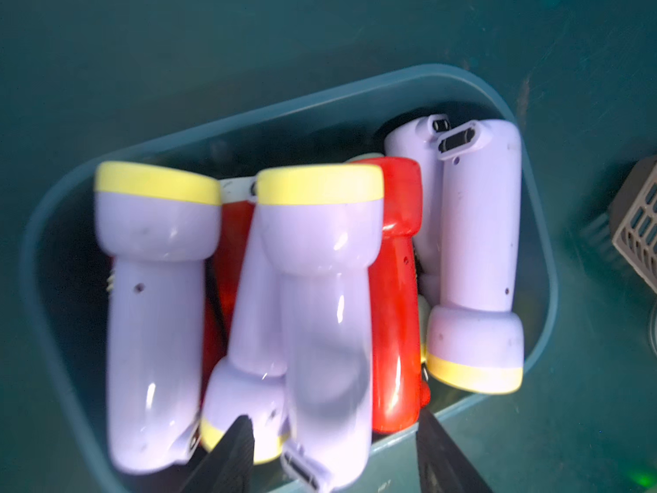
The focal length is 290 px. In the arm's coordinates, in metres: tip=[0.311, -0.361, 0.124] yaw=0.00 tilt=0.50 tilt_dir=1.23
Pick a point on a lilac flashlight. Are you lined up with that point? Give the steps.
Lilac flashlight: pixel (318, 308)
Spot straight below the gripper: (329, 387)
Gap right in the picture ~ -0.004 m
Gap up in the picture ~ 0.027 m
Picture right, in the arm's axes = (cos(yaw), sin(yaw)) = (cos(0.00), sin(0.00)) = (1.000, 0.000)
Picture up, in the arm's axes = (-sin(yaw), cos(yaw)) = (0.000, 1.000)
Move = gap right * picture right + gap up * picture up = -0.004 * (1.000, 0.000) + 0.027 * (0.000, 1.000) = (-0.004, 0.027) m
Target = tip + move = (0.311, -0.361) + (-0.004, 0.027) = (0.307, -0.334) m
Length of the move = sqrt((-0.004)**2 + 0.027**2) = 0.027 m
Lined up (within 0.02 m)? 0.027 >= 0.02, so no
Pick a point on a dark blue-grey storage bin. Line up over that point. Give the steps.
Dark blue-grey storage bin: pixel (56, 241)
Spot straight below the gripper: (329, 387)
Gap right in the picture ~ -0.113 m
Gap up in the picture ~ 0.051 m
Picture right, in the arm's axes = (cos(yaw), sin(yaw)) = (cos(0.00), sin(0.00)) = (1.000, 0.000)
Picture up, in the arm's axes = (-sin(yaw), cos(yaw)) = (0.000, 1.000)
Move = gap right * picture right + gap up * picture up = -0.113 * (1.000, 0.000) + 0.051 * (0.000, 1.000) = (-0.113, 0.051) m
Target = tip + move = (0.311, -0.361) + (-0.113, 0.051) = (0.198, -0.310) m
Length of the move = sqrt((-0.113)**2 + 0.051**2) = 0.124 m
Lined up to begin with (within 0.02 m)? 0.124 >= 0.02, so no
